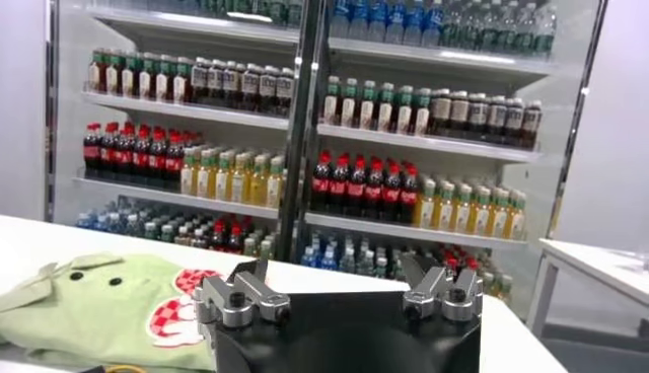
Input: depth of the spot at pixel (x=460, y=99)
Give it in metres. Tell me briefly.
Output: Somewhere near 1.3 m.
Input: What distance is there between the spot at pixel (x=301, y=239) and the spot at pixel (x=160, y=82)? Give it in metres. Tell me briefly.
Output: About 0.9 m, straight-line.
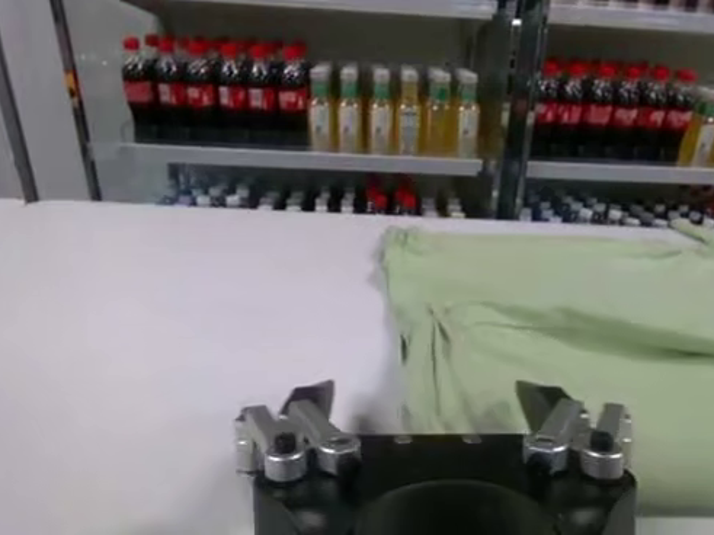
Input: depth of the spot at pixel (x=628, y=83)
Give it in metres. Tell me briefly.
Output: Somewhere near 1.1 m.
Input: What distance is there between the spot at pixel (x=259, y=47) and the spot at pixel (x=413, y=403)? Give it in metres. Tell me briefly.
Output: About 1.1 m, straight-line.
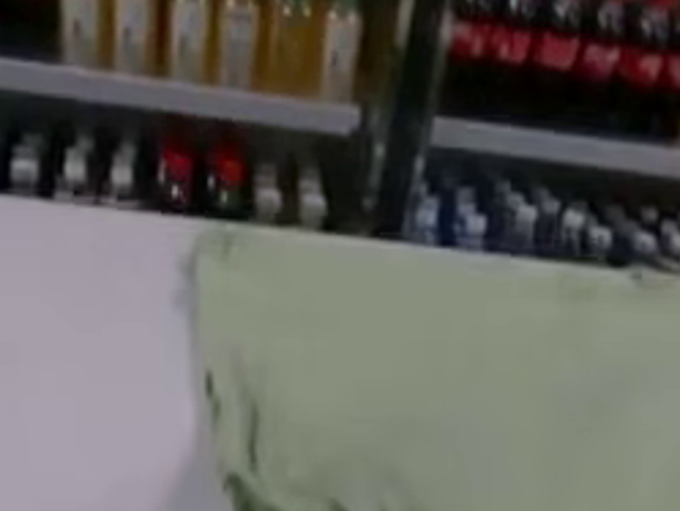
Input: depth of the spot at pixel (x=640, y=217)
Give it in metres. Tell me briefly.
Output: Somewhere near 1.6 m.
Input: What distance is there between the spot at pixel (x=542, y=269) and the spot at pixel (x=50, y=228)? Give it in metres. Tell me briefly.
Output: About 0.4 m, straight-line.
